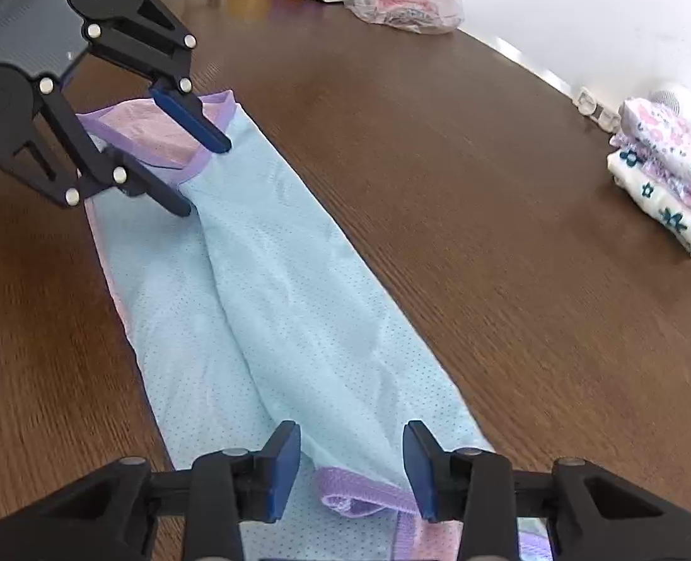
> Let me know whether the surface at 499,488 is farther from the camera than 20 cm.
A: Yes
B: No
B
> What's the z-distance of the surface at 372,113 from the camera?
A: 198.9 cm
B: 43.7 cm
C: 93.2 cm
B
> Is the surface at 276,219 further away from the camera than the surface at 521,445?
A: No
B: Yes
B
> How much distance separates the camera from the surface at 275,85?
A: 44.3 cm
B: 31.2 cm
A
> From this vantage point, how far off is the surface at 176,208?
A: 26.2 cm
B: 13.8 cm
A
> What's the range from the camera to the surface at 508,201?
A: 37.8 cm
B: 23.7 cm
A
